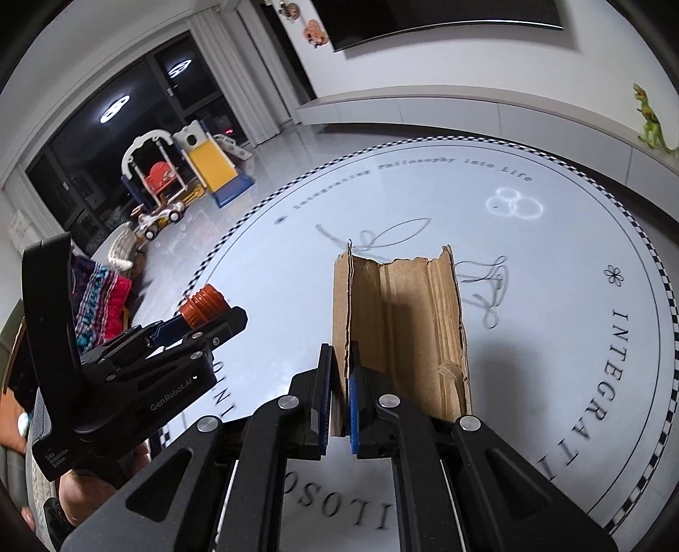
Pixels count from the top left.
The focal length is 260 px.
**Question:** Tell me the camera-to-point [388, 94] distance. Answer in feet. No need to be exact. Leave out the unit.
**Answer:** 4

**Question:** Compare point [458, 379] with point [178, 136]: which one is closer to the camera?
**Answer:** point [458, 379]

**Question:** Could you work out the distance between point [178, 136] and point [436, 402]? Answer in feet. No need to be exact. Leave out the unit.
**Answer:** 11

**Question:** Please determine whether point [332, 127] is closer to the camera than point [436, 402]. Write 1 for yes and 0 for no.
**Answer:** 0

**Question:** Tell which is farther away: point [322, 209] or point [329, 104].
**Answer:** point [329, 104]

